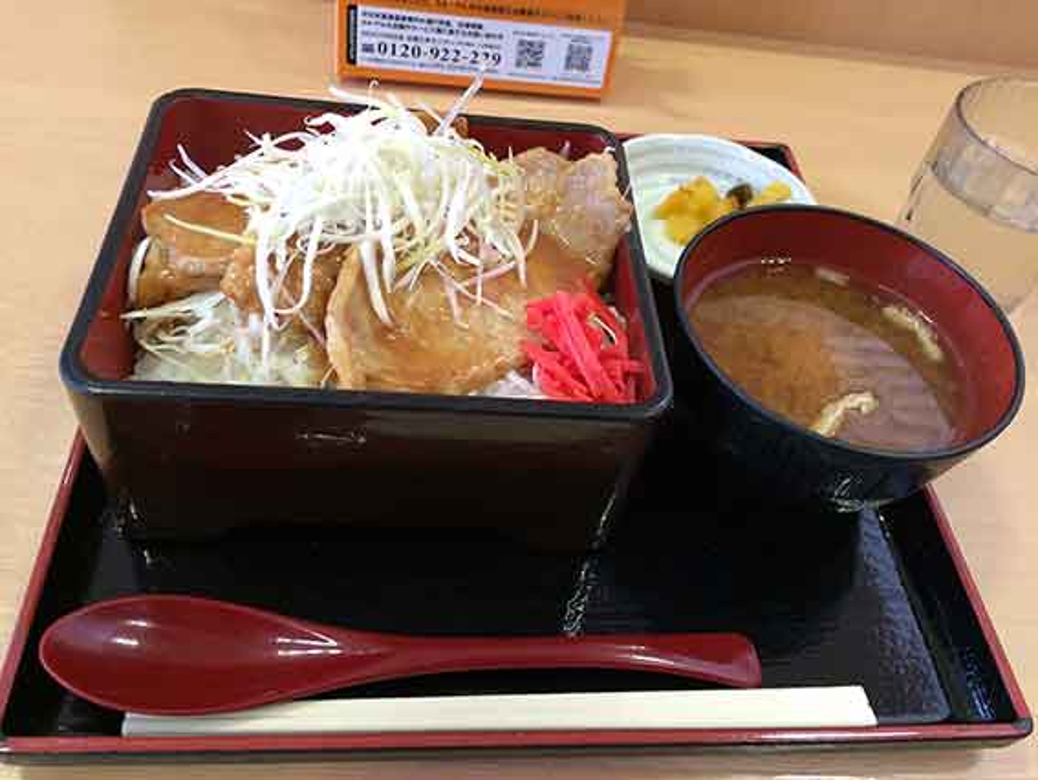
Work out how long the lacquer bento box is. About 16.0 centimeters.
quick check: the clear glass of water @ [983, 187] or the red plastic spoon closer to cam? Looks like the red plastic spoon.
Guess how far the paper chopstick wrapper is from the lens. About 36.9 centimeters.
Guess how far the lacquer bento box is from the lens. 37.0 centimeters from the camera.
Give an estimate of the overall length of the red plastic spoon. around 18.5 centimeters
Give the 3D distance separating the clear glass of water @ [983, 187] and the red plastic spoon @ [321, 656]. It's about 30.2 centimeters.
